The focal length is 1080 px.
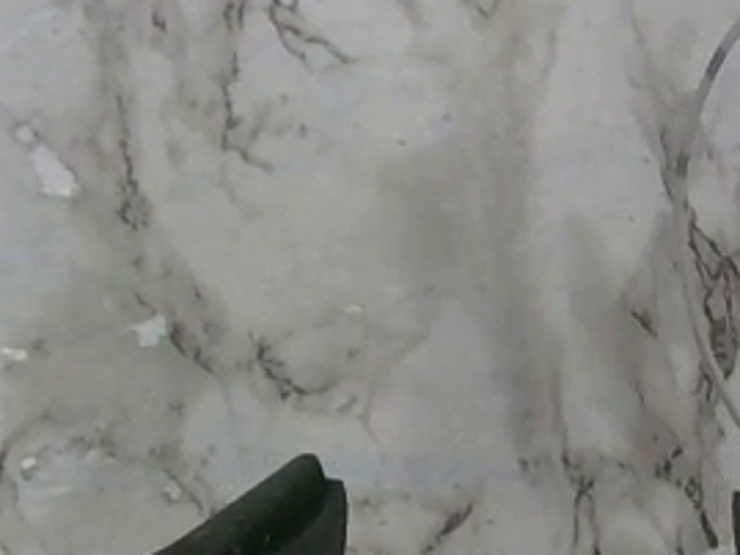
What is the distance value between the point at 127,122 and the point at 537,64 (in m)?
0.096

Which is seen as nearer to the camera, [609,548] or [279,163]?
[609,548]

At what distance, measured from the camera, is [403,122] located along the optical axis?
26.0 cm

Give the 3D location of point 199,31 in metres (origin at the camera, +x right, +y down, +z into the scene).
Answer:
(-0.038, -0.056, 0.265)

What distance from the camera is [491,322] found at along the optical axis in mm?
248

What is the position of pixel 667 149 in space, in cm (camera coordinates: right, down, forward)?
(7.2, -3.1, 25.8)

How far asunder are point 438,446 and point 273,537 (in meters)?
0.121

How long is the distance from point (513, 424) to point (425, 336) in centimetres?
2.8

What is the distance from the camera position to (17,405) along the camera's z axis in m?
0.245

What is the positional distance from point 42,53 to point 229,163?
0.159 feet

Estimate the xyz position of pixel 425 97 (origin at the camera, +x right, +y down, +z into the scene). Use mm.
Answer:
(14, -42, 261)

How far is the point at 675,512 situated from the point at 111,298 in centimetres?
13.5

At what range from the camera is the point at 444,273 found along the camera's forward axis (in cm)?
25.1

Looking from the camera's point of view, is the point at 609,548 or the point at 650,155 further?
the point at 650,155

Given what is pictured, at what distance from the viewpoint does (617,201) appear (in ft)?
0.836

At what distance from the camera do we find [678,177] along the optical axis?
0.256 meters

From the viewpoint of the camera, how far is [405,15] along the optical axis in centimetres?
26.6

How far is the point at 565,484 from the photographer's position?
0.785 feet

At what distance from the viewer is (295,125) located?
0.260m

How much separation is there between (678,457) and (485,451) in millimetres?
45
